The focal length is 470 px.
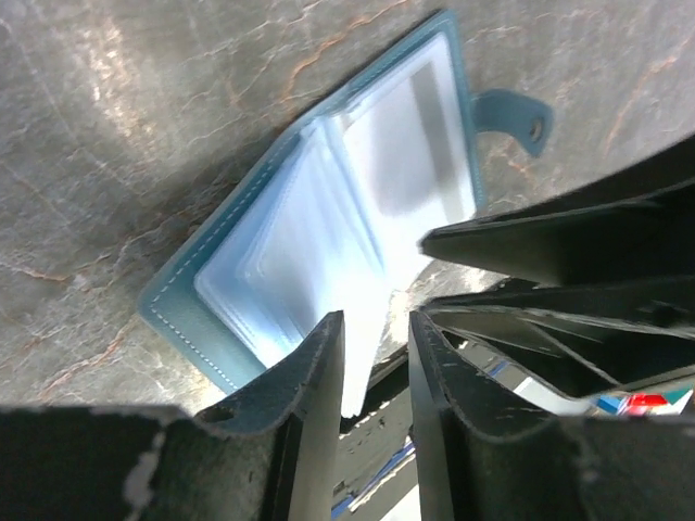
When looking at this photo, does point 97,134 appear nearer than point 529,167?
Yes

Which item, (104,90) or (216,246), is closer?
(104,90)

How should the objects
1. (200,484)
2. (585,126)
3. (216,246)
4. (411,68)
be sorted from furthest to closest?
(585,126) > (411,68) > (216,246) > (200,484)

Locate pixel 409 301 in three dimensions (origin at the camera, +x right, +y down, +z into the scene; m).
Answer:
(0.034, 0.022, 0.250)

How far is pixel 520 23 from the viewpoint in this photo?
0.217 metres

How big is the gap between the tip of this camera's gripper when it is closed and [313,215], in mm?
43

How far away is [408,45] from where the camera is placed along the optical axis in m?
0.176

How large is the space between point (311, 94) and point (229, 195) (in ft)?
0.142

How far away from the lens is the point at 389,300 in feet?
0.757

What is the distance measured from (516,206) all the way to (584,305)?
149mm

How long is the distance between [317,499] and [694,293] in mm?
128

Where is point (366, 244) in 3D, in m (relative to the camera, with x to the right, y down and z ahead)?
(0.008, -0.006, 0.194)

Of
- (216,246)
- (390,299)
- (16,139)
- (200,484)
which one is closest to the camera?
(200,484)

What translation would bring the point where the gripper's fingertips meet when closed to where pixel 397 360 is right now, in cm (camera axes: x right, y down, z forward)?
(2.1, 4.1, 12.8)

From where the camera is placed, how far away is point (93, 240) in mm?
132

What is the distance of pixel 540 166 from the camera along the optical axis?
0.943ft

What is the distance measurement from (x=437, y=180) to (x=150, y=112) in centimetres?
12.9

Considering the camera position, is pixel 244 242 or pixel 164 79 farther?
pixel 244 242

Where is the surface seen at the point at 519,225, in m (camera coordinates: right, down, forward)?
(0.065, -0.013, 0.173)

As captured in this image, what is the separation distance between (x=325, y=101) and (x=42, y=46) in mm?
80

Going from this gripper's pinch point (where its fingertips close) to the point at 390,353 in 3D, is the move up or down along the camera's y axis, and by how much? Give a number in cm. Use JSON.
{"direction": "down", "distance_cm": 3.2}

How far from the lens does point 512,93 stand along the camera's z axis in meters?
0.236

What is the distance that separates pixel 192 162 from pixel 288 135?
3.3cm

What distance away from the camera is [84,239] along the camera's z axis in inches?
5.12

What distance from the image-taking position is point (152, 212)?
139mm

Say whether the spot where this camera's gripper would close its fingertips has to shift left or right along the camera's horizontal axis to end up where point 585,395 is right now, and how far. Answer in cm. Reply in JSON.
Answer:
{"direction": "right", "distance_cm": 8.8}

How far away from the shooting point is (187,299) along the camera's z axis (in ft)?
0.508
